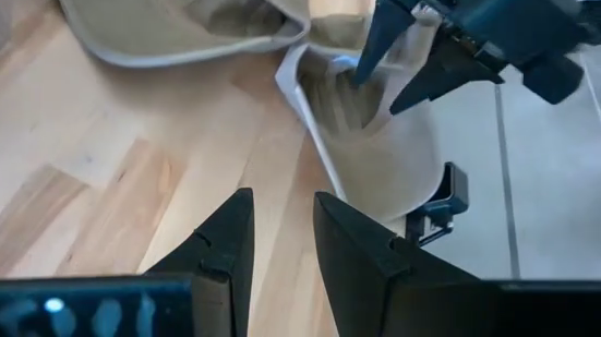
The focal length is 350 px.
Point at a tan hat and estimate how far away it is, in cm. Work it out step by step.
Location: (169, 4)
Edges: (62, 5), (308, 5)
Span in pixels = 308 − 62 = 246 px
True span ≈ 22.5 cm
Distance from the camera = focal length × true span ÷ span in pixels = 350 × 22.5 ÷ 246 = 32.0 cm
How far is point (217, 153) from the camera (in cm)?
31.9
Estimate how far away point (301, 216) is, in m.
0.344
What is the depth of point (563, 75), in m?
0.215
